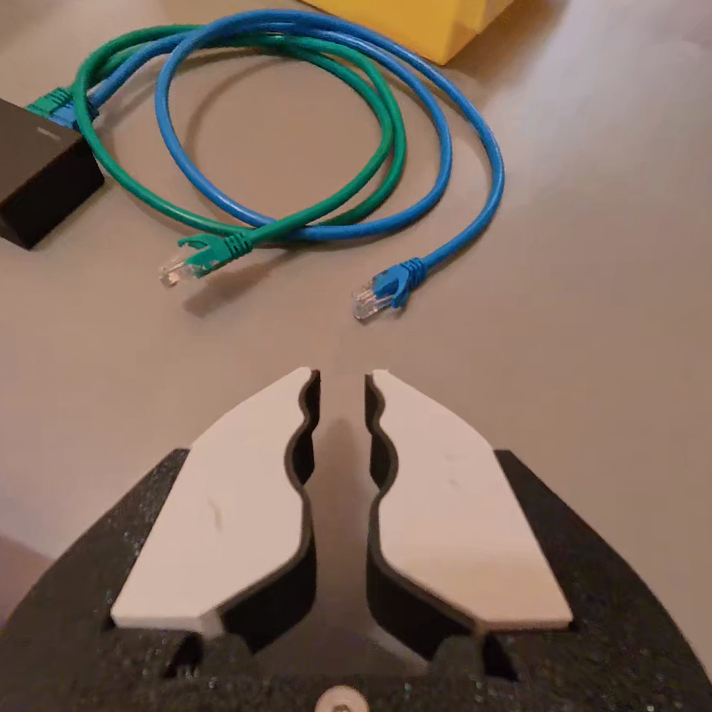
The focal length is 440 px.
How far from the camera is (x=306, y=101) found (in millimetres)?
277

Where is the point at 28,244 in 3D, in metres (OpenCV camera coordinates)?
(-0.146, -0.047, 0.202)

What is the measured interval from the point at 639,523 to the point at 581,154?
0.208 metres

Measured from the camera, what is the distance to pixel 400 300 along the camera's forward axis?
19.9 centimetres

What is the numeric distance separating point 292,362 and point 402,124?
152 mm

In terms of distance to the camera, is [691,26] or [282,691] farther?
[691,26]

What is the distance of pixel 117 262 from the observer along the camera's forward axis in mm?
204

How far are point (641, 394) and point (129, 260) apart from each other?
232mm

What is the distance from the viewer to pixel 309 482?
159 mm

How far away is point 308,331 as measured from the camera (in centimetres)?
19.4

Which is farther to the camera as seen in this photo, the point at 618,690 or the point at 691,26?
the point at 691,26

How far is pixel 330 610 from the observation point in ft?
0.449

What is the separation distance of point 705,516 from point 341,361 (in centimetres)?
15.2

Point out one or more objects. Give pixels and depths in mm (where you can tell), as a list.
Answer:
- blue plug [383, 286]: 196 mm
- green plug [197, 258]: 180 mm
- blue cord [474, 123]
- green cord [379, 112]

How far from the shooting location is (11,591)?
5.19 inches

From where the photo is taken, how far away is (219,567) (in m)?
0.065

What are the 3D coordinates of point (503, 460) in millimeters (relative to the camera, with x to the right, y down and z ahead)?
(30, 22, 90)
